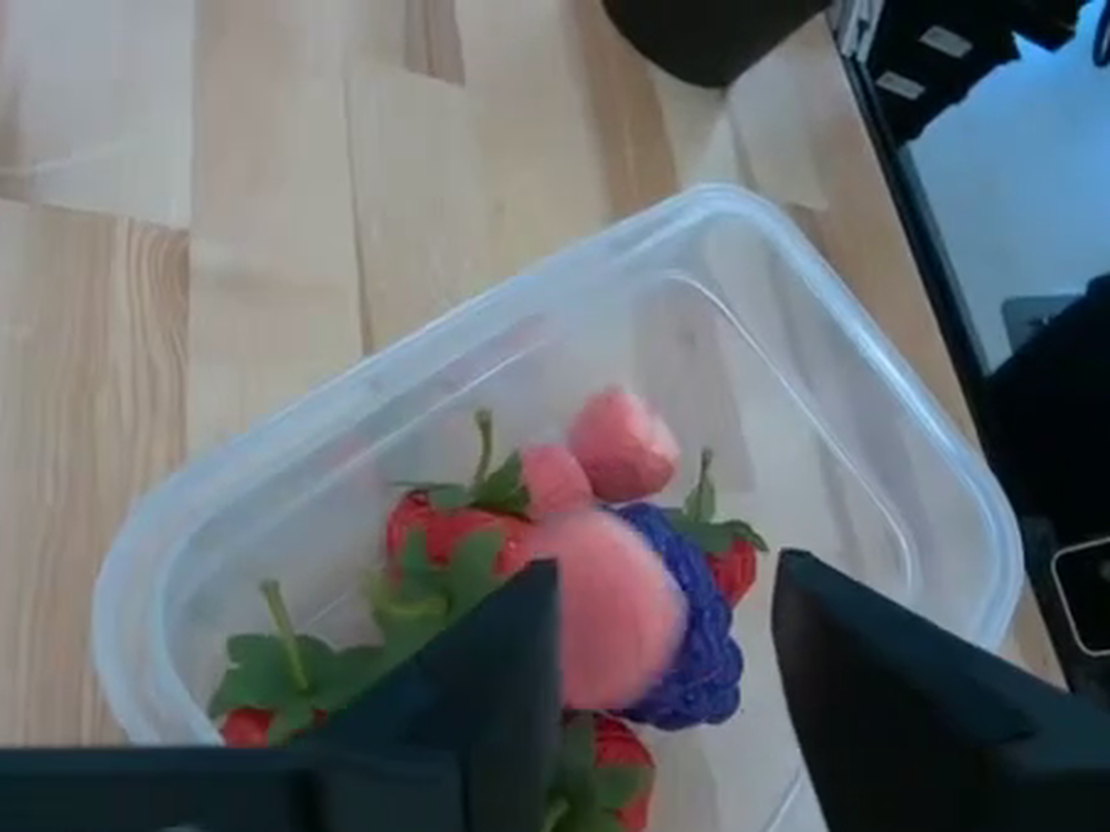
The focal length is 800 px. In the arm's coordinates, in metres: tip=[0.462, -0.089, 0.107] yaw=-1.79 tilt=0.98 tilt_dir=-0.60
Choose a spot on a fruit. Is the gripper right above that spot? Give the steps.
Fruit: pixel (623, 611)
Where the gripper would land: (422, 729)
Gap right in the image ≈ 0.022 m
Gap up in the image ≈ 0.015 m
Image right, in the arm's axes = (cos(yaw), sin(yaw)) = (cos(-1.79), sin(-1.79)) = (-0.217, -0.976)
Image up, in the arm's axes = (-sin(yaw), cos(yaw)) = (0.976, -0.217)
Move = gap right · image right + gap up · image up = 0.022 · (-0.217, -0.976) + 0.015 · (0.976, -0.217) = (0.010, -0.025) m
New position = tip + move = (0.462, -0.089) + (0.010, -0.025) = (0.472, -0.114) m
Length of the move = √(0.010² + (-0.025)²) = 0.027 m
Lined up (within 0.02 m)? 0.027 ≥ 0.02, so no
